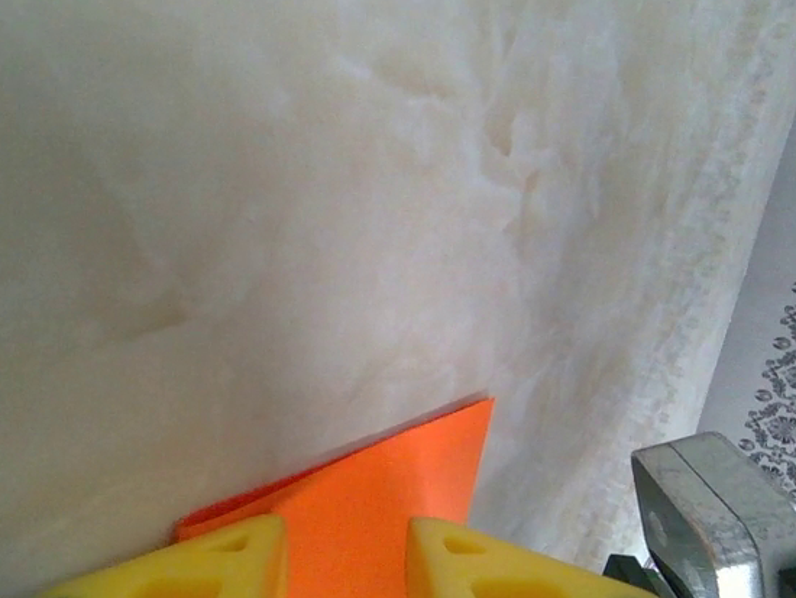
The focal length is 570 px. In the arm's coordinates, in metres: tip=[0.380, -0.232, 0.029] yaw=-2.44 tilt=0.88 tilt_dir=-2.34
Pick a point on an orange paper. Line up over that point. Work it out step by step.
Orange paper: at (346, 508)
Where the gripper would land: (297, 515)
Gap right in the picture: about 0.013 m
Gap up in the picture: about -0.007 m
Picture right, in the arm's axes = (cos(yaw), sin(yaw)) = (cos(-2.44), sin(-2.44)) = (-0.764, -0.645)
Picture up, in the arm's axes = (-sin(yaw), cos(yaw)) = (0.645, -0.764)
Move = gap right * picture right + gap up * picture up = 0.013 * (-0.764, -0.645) + (-0.007) * (0.645, -0.764) = (-0.014, -0.003) m
Target = tip + move = (0.380, -0.232) + (-0.014, -0.003) = (0.366, -0.235) m
Distance to move = sqrt((-0.014)^2 + (-0.003)^2) = 0.014 m
Already lined up (within 0.02 m)? 0.014 < 0.02, so yes
